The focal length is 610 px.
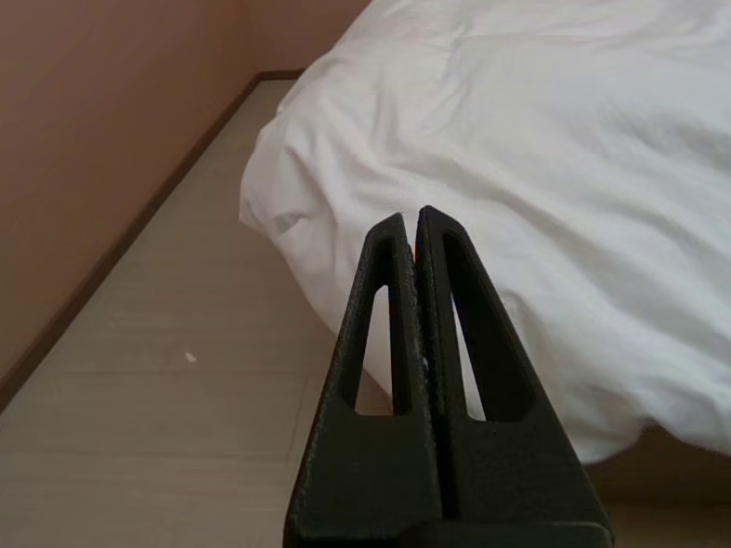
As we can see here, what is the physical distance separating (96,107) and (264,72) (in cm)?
113.9

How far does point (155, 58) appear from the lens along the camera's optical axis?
1.695m

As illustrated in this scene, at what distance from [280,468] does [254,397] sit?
15.7cm

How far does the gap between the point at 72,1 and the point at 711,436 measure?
149.1 centimetres

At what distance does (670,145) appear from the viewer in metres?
0.481

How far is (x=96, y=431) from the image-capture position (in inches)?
42.42

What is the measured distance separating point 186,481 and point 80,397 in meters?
0.307

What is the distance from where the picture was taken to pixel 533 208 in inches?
17.95

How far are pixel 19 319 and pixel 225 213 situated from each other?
52.9 cm

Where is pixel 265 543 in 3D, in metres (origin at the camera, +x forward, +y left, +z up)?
(0.898, 0.148, -0.399)

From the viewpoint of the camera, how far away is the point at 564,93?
20.20 inches

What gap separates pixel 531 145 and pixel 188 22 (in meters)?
1.698

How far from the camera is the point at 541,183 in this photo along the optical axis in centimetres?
47.0

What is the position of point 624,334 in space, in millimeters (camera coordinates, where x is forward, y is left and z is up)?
(420, -179, -42)

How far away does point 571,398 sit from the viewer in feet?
1.434

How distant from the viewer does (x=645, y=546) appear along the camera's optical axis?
78.6cm

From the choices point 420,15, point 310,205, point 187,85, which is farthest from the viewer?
point 187,85

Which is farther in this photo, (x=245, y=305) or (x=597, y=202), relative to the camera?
(x=245, y=305)

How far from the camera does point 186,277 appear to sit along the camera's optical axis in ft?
4.463

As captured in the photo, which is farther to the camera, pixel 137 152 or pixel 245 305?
pixel 137 152

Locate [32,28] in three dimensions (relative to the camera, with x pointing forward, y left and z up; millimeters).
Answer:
(1232, 697, 514)

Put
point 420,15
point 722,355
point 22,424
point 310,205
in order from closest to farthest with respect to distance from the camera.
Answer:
point 722,355
point 310,205
point 420,15
point 22,424
